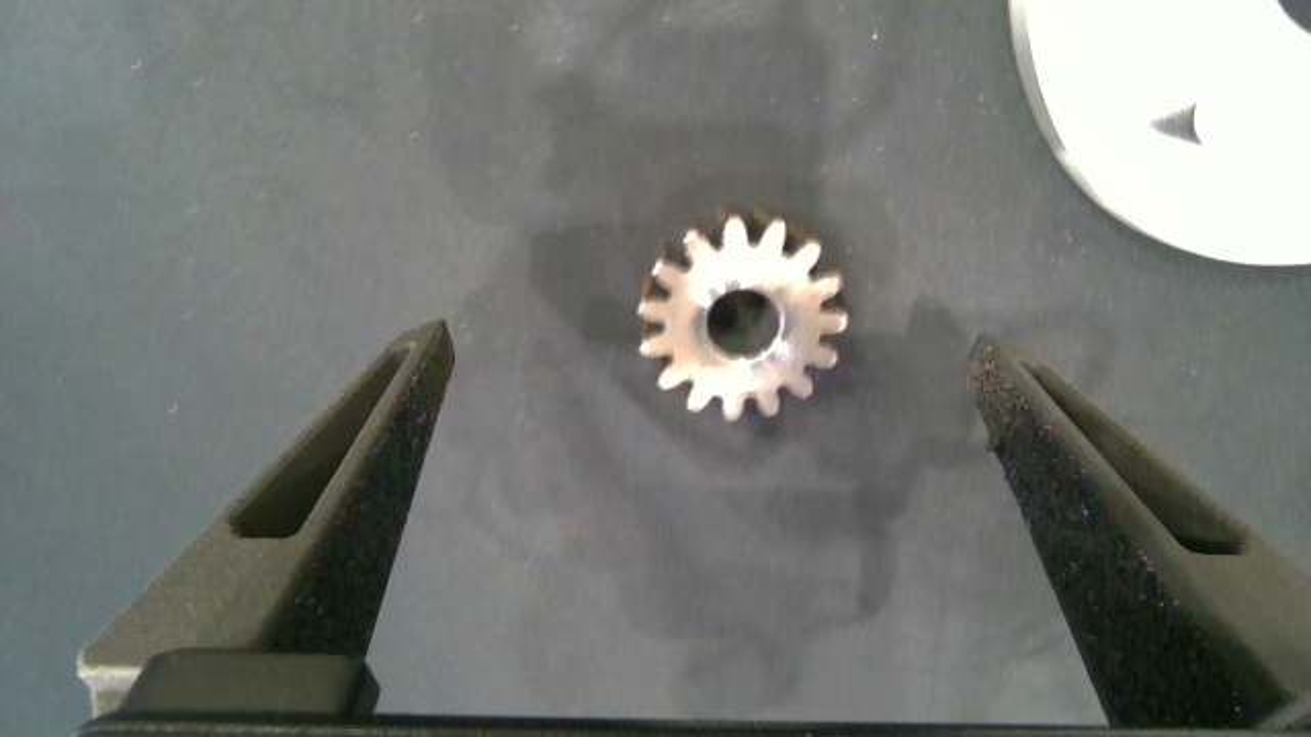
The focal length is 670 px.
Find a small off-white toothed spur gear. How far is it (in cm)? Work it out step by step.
Position in the image: (734, 310)
Endpoints: (666, 256), (805, 368)
Apparent size = sqrt((805 - 666)^2 + (368 - 256)^2) = 179 px
Physical size: about 3.7 cm
Distance from the camera = focal length * physical size / apparent size = 670 * 3.7 / 179 = 13.8 cm
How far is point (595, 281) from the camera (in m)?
0.158
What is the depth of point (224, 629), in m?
0.065
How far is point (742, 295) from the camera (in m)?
0.145
